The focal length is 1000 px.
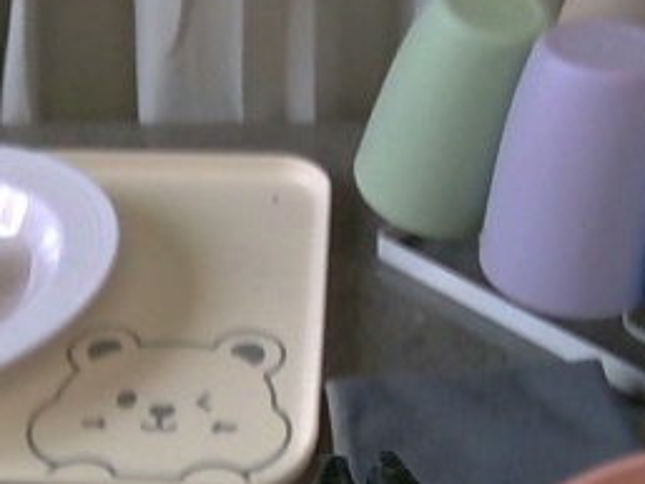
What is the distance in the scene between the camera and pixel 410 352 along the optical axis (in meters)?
0.48

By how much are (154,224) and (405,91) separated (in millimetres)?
194

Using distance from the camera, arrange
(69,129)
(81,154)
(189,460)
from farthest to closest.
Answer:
(69,129)
(81,154)
(189,460)

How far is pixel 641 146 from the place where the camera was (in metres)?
0.37

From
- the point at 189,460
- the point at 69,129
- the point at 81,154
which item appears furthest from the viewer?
the point at 69,129

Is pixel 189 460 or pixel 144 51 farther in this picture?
pixel 144 51

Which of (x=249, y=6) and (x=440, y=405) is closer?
(x=440, y=405)

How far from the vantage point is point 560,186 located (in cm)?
38.5

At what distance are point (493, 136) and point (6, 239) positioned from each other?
27.6cm

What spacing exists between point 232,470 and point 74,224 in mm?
174

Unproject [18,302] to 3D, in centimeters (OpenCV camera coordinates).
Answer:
(-15.4, 3.1, 50.2)

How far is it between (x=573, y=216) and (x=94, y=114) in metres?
0.40

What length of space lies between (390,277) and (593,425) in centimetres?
15.3

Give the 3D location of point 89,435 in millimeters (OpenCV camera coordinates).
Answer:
(-101, 84, 428)

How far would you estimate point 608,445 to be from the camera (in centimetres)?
39.9

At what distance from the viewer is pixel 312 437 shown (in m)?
0.42

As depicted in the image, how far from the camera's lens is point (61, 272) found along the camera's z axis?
49.6 centimetres

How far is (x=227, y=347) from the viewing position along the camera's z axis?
479 millimetres

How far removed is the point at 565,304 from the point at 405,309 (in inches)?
4.44

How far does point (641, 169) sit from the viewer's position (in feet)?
1.24

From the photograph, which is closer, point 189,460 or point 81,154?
point 189,460

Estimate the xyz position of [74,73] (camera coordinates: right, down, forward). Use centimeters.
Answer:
(-16.8, -11.3, 67.1)

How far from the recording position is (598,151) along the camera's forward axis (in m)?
0.37
